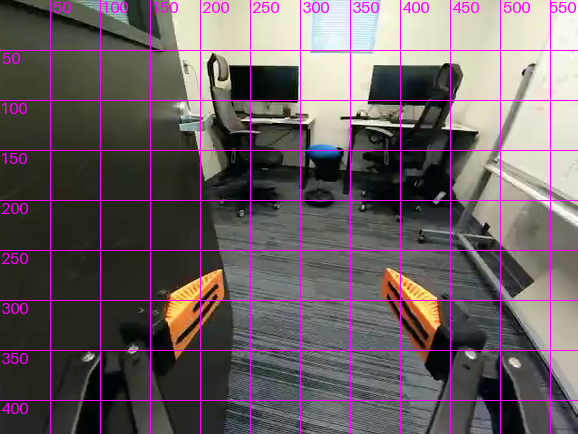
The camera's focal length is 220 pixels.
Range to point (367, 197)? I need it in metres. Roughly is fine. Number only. 2.5
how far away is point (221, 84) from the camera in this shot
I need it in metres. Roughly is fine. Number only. 2.6
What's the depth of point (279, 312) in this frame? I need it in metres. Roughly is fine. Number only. 1.2
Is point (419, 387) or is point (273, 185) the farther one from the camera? point (273, 185)
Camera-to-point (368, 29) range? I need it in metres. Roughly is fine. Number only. 2.3
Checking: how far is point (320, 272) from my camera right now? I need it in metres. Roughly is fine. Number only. 1.5
